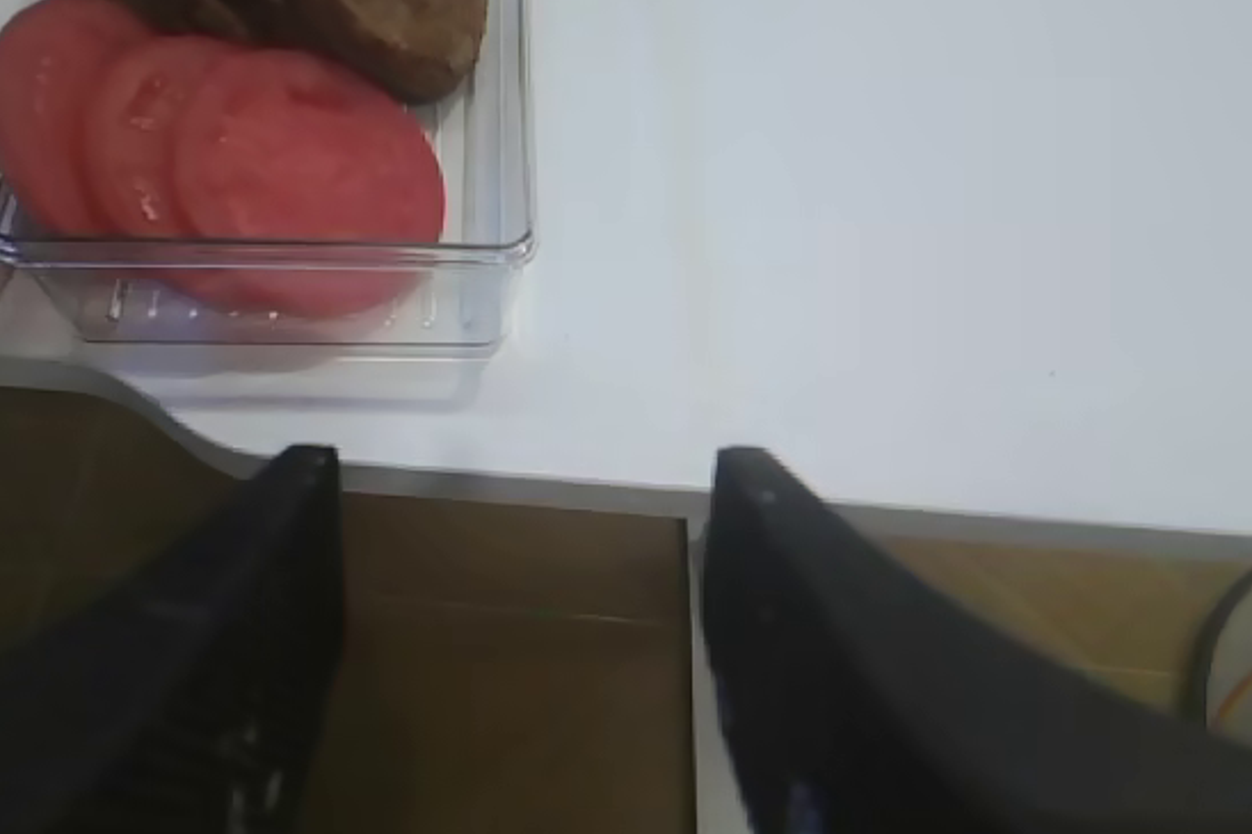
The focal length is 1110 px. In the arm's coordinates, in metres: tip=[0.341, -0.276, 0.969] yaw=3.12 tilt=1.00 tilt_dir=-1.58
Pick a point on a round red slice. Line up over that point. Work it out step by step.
Round red slice: pixel (51, 58)
Where the gripper would land: (536, 819)
Gap right in the image ≈ -0.122 m
Gap up in the image ≈ 0.162 m
Image right, in the arm's axes = (cos(yaw), sin(yaw)) = (cos(3.12), sin(3.12)) = (-1.000, 0.022)
Image up, in the arm's axes = (-sin(yaw), cos(yaw)) = (-0.022, -1.000)
Move = gap right × image right + gap up × image up = -0.122 × (-1.000, 0.022) + 0.162 × (-0.022, -1.000) = (0.118, -0.165) m
New position = tip + move = (0.341, -0.276) + (0.118, -0.165) = (0.459, -0.441) m
Length of the move = √(0.118² + (-0.165)²) = 0.203 m
Already lined up (within 0.02 m)? 0.203 ≥ 0.02, so no
